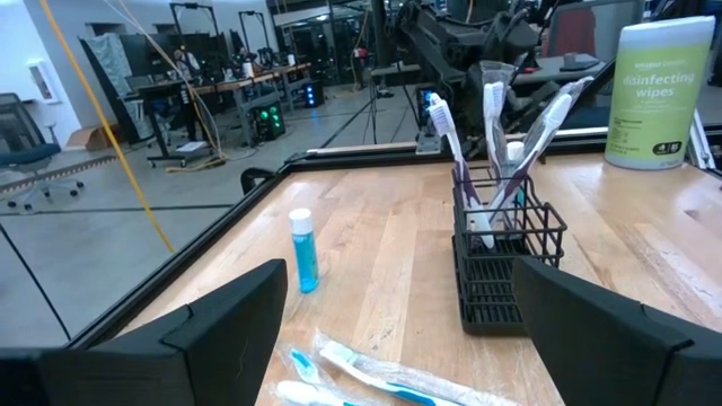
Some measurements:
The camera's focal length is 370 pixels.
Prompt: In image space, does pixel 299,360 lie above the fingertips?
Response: no

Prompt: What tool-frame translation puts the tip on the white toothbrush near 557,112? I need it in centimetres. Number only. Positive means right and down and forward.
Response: (16.3, -2.4, 23.9)

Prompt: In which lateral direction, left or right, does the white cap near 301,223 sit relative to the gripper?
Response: left

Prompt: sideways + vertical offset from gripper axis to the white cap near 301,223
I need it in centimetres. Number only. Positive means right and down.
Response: (-7.7, 9.3)

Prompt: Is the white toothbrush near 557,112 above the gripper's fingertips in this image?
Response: yes

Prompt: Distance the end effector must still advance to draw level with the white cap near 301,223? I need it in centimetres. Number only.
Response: 25.9

